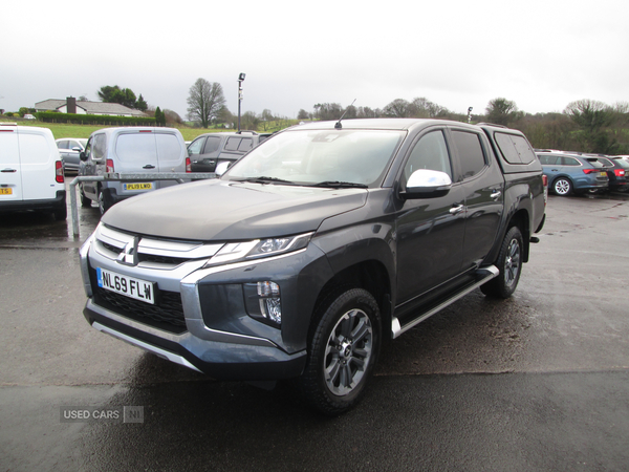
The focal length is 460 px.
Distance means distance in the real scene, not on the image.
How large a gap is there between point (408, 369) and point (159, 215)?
2.15 m

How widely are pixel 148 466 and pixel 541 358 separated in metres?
3.10

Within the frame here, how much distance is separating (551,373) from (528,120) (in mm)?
38016

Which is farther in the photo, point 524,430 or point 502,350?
point 502,350

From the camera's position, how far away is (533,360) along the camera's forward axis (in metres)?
3.81

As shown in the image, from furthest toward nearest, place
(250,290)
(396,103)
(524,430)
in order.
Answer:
(396,103) > (524,430) > (250,290)

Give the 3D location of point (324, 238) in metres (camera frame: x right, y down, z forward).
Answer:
(0.06, 0.01, 2.61)

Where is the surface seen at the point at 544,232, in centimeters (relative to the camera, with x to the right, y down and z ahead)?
(501, -8, 1012)

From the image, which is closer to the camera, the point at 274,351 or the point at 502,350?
the point at 274,351

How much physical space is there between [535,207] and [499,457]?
149 inches

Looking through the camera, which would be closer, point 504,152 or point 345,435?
point 345,435

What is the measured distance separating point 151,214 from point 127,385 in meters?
1.27

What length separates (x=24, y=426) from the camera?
271 centimetres

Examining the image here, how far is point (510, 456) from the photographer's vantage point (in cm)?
256

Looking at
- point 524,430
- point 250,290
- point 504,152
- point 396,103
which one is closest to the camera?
point 250,290

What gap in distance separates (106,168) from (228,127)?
60.8m

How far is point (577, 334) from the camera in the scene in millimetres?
4367

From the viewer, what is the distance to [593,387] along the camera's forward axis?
3375 millimetres

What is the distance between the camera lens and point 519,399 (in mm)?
3178

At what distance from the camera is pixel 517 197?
5.04 metres

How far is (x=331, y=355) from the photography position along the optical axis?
2.82 meters

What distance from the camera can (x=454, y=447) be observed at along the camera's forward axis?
2631 millimetres

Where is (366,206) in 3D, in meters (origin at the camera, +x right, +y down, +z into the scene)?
(0.33, -0.19, 2.98)
